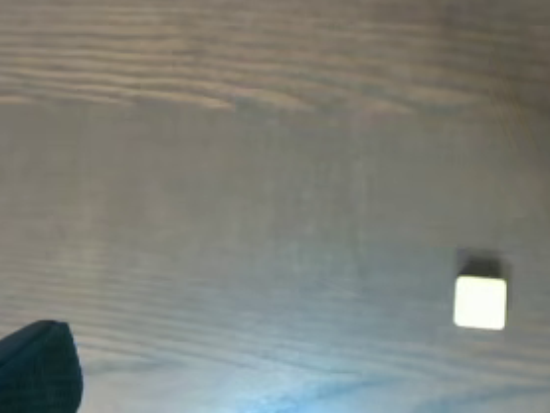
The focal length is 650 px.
### If the pale block at (477, 289) gets towed away from the middle of the image, which side goes first, left or right?
Right

### Was the camera aimed too far left to have the pale block at (477, 289) centred?
Yes

